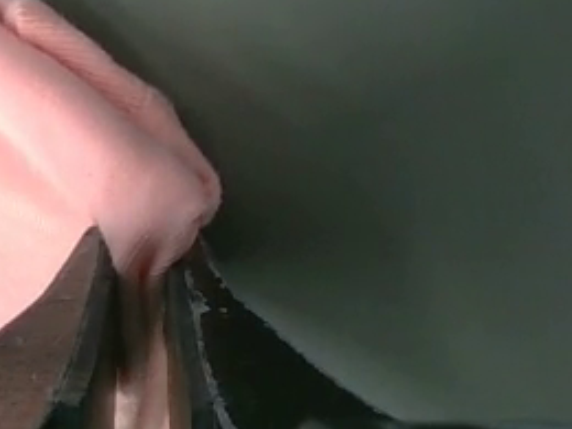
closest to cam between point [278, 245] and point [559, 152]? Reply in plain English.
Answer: Point [559, 152] is closest.
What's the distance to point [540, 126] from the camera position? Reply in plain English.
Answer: About 11.4 centimetres.
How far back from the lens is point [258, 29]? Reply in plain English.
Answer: I'd say 13.0 centimetres.
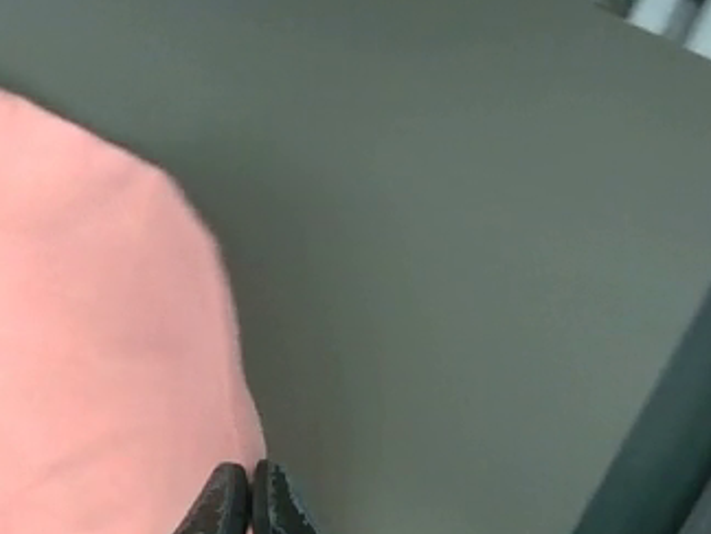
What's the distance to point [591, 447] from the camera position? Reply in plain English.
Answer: About 26.3 centimetres.
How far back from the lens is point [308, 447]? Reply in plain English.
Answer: I'd say 25.9 centimetres.
